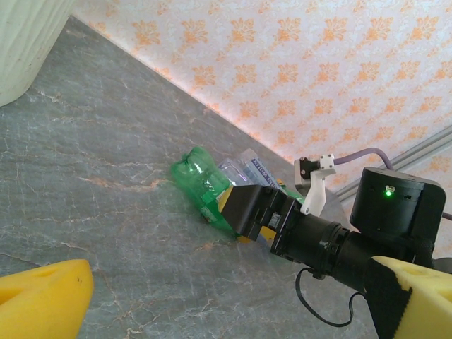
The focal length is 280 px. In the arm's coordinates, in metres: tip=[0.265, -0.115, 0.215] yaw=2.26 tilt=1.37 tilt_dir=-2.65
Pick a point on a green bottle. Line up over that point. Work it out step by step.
Green bottle: at (198, 176)
Where the gripper would land: below the picture
Error right in the picture: about 0.085 m
Error up in the picture: about 0.226 m
Picture right, in the arm's axes = (cos(yaw), sin(yaw)) = (cos(2.26), sin(2.26)) = (-0.636, 0.772)
Picture up, in the arm's axes = (-sin(yaw), cos(yaw)) = (-0.772, -0.636)
Move = error right * picture right + error up * picture up = 0.085 * (-0.636, 0.772) + 0.226 * (-0.772, -0.636) = (-0.229, -0.078) m
Target = tip + move = (0.265, -0.115) + (-0.229, -0.078) = (0.036, -0.193) m
Distance to move = sqrt((-0.229)^2 + (-0.078)^2) = 0.242 m
Lined up already (within 0.02 m)? 0.242 >= 0.02, so no
